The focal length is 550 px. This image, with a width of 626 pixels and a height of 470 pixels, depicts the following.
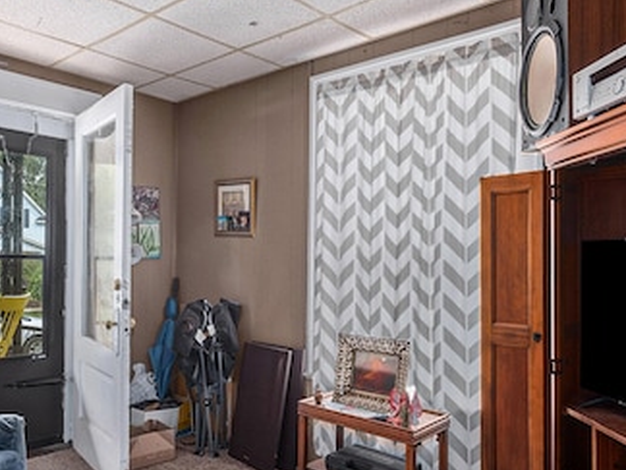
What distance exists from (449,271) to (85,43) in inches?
94.6

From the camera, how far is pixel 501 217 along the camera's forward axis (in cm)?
244

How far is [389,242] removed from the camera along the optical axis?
3152mm

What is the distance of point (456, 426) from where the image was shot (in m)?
2.85

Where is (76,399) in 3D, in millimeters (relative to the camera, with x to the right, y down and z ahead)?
(-1601, 1112, 3493)

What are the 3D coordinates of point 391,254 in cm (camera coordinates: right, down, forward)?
(42, 11, 314)

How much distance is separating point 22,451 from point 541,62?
270 cm

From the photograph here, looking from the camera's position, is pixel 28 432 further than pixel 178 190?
No

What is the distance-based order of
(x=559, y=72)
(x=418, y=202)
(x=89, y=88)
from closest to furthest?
(x=559, y=72), (x=418, y=202), (x=89, y=88)

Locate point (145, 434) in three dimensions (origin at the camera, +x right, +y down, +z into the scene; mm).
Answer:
(-1083, 1289, 3385)

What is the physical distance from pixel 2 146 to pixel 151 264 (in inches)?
51.7

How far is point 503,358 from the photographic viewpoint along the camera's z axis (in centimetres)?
240

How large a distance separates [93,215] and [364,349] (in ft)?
6.45

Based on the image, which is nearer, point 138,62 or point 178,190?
point 138,62

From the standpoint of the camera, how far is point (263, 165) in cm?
377

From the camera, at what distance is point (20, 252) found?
11.3 ft

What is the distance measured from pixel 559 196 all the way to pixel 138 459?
2686 millimetres

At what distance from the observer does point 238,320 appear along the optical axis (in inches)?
150

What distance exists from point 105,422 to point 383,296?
5.78 feet

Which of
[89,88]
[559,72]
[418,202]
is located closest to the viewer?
[559,72]

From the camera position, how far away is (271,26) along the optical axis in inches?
119

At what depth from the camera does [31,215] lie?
3538 millimetres

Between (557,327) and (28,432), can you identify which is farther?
(28,432)
